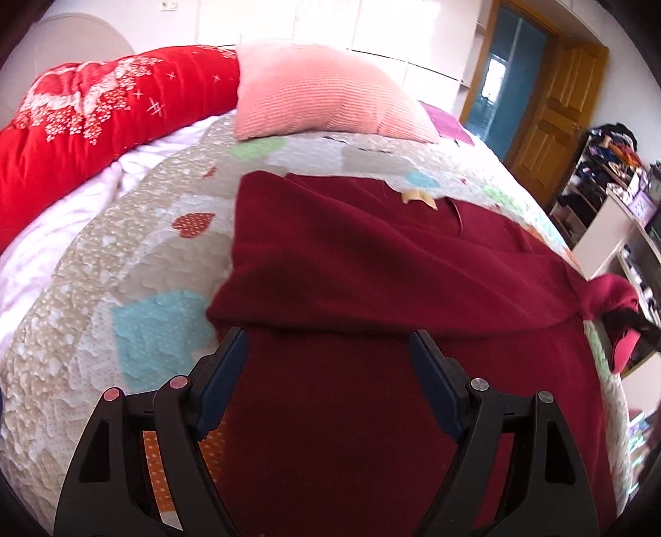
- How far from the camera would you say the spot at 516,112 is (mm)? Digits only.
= 1990
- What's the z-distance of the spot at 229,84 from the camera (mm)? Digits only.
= 440
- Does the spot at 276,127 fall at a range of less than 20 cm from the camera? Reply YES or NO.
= NO
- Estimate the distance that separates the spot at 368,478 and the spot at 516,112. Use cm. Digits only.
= 360.9
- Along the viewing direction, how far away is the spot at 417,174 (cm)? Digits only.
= 36.0
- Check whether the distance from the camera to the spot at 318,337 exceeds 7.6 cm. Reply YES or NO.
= YES
